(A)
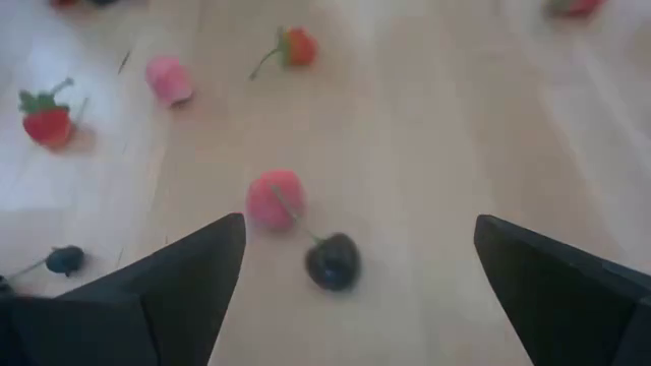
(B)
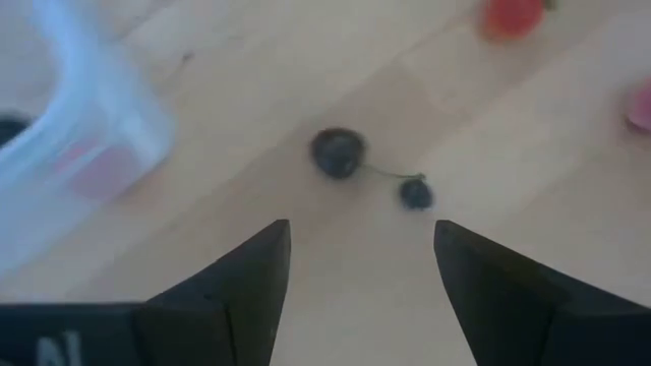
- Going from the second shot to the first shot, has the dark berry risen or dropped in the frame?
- dropped
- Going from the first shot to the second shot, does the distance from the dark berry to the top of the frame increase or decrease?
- decrease
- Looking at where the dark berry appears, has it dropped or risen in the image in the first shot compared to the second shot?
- dropped
